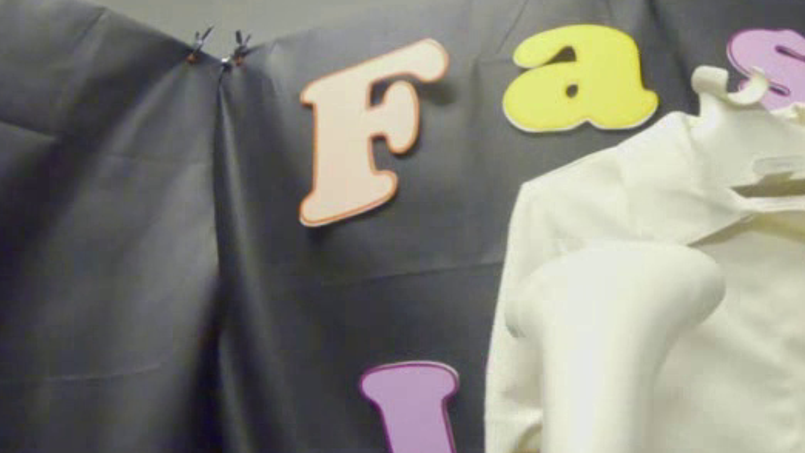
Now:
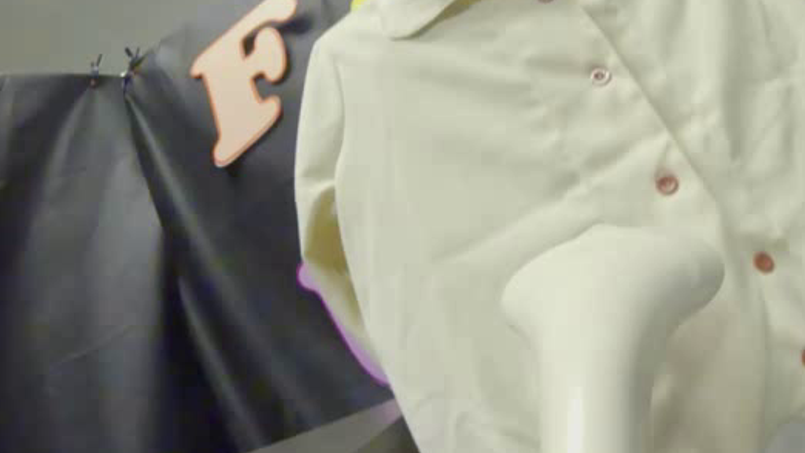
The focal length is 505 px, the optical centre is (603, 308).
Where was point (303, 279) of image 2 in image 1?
[367, 385]
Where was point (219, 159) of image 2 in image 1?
[307, 216]
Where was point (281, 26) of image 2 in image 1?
[420, 87]
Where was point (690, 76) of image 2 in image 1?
out of view
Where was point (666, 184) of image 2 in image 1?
out of view
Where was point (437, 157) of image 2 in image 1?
[676, 425]
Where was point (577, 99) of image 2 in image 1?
out of view
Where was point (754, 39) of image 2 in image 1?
out of view
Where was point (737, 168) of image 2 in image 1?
out of view
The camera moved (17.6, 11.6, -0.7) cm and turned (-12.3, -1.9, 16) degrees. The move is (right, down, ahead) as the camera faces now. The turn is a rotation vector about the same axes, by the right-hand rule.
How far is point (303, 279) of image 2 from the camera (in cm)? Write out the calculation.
Same point in image 1: (367, 385)
Lens distortion: too large to triangulate
Estimated depth ≈ 65.9 cm
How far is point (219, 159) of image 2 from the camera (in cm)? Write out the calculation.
Same point in image 1: (307, 216)
Lens distortion: too large to triangulate
Estimated depth ≈ 62.1 cm
